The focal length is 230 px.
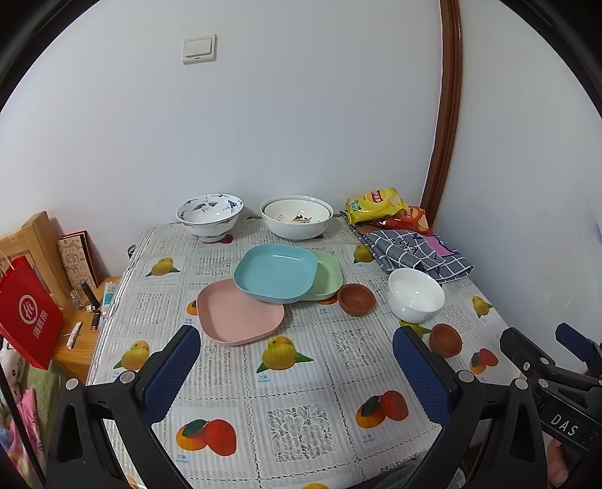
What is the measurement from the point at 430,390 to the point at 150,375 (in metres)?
0.106

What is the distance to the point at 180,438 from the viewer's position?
0.206m

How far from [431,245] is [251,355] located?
0.531m

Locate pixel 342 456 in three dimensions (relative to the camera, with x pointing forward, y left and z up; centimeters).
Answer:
(21.0, -5.7, -24.3)

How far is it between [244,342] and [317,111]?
23.75 inches

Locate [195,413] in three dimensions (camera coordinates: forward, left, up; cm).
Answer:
(24.0, 13.8, -20.4)

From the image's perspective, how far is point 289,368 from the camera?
0.317m

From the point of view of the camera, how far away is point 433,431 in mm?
223

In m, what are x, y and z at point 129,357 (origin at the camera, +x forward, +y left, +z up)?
(0.285, 0.277, -0.158)

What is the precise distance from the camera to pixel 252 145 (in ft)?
1.884

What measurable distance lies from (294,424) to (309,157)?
2.113 ft

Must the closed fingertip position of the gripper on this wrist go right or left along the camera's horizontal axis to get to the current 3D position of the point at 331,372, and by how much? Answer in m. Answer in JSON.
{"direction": "right", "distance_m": 0.051}

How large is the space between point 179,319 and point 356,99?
71.6 cm

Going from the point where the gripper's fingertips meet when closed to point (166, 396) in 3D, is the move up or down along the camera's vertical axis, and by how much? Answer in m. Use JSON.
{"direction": "down", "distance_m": 0.018}

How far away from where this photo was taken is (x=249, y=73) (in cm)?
44.9

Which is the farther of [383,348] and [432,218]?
[432,218]

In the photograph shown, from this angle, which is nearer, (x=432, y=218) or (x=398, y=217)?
(x=398, y=217)

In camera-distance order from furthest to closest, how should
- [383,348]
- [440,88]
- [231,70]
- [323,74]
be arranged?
[440,88], [323,74], [231,70], [383,348]

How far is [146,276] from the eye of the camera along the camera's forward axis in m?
0.442

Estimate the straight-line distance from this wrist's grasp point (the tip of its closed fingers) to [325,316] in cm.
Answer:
28.6

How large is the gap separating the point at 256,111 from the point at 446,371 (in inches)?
25.85

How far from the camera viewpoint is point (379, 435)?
0.758ft

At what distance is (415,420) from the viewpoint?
24.3 cm

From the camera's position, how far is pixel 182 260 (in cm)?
49.9

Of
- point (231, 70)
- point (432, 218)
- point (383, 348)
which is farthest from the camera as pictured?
point (432, 218)

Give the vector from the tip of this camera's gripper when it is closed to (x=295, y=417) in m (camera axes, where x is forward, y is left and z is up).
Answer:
(0.125, 0.002, -0.170)

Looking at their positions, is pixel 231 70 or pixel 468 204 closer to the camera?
pixel 231 70
